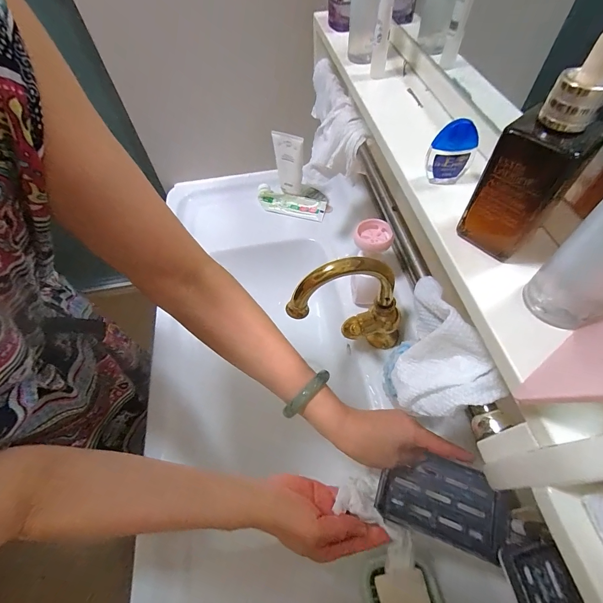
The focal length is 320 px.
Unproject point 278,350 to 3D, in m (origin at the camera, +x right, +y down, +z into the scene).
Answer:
(-0.024, 0.053, 0.347)

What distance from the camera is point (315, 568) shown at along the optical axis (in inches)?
16.62

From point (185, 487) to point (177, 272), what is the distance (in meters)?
0.226

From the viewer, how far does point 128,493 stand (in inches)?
12.80

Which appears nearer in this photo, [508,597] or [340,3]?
[508,597]

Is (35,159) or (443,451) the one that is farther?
(443,451)

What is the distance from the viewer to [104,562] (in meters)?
1.245

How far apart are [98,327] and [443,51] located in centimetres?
65.5

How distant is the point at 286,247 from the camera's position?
782 mm

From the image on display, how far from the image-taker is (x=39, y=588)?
45.51 inches

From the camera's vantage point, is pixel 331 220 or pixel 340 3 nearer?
pixel 340 3

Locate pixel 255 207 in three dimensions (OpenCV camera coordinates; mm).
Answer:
(-116, -238, 810)

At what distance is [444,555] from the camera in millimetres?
418

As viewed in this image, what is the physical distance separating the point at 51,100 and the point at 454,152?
29.2 centimetres

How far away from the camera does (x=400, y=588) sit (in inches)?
15.13

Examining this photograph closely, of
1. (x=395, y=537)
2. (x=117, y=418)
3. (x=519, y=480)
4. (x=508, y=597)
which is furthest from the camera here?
(x=117, y=418)

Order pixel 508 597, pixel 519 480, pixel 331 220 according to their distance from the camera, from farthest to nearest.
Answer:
1. pixel 331 220
2. pixel 508 597
3. pixel 519 480

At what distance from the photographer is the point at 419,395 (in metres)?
0.295

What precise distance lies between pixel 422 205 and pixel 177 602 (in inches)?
21.46

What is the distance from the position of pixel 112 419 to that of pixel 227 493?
43.9 centimetres

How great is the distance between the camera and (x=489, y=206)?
0.733ft

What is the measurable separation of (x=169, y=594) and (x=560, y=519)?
0.466m

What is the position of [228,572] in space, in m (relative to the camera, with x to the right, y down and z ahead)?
(-0.097, 0.358, 0.425)
